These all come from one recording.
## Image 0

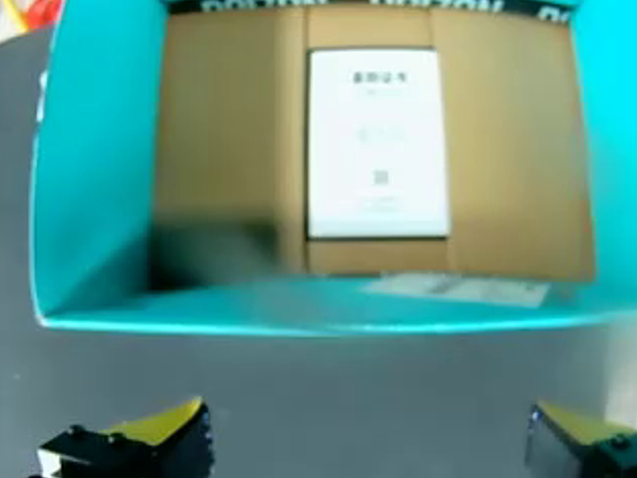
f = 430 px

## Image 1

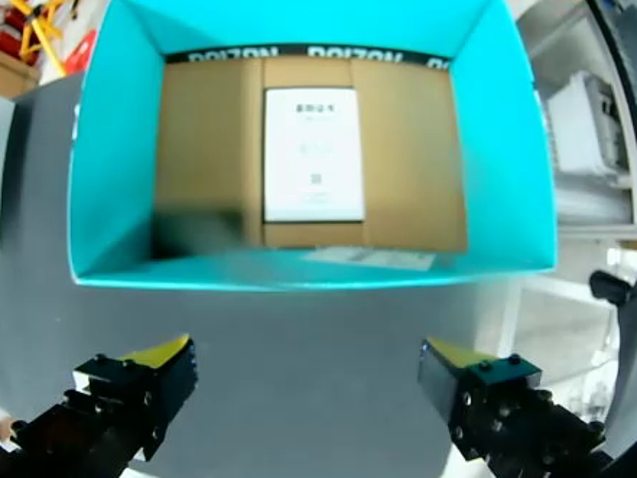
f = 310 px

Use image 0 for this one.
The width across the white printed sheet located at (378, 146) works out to 11.1 cm.
